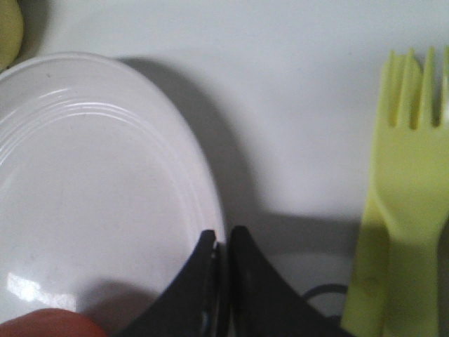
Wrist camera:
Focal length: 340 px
Q1. Is the plate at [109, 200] still farther away than 6cm along the line the tool tip is pointing?
A. No B. Yes
A1. A. No

Q2. Specify the displacement of the fingertips to the lemon, resolved along the gripper's left-right, up-down and forward-back axes.
A. left 12.9cm / up 7.7cm / forward 12.4cm B. right 12.9cm / up 7.7cm / forward 12.4cm C. left 12.9cm / down 7.7cm / forward 12.4cm D. right 12.9cm / down 7.7cm / forward 12.4cm
A2. A. left 12.9cm / up 7.7cm / forward 12.4cm

Q3. How far does the plate sit to either side of the jaws?
A. right 5.5cm B. left 5.5cm
A3. B. left 5.5cm

